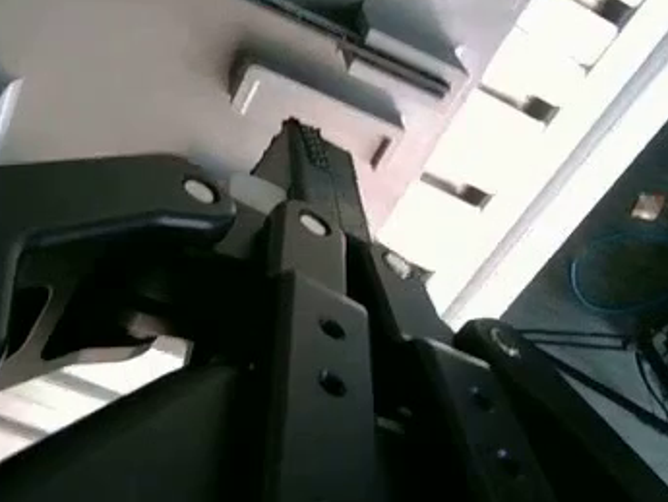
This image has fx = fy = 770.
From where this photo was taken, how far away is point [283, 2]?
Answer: Around 227 mm
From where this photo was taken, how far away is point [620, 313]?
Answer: Around 1447 mm
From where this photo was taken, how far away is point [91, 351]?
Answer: Around 108 mm
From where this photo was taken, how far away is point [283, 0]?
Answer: Around 228 mm
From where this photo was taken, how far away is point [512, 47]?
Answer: Around 263 mm
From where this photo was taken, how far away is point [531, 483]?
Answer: Around 88 mm
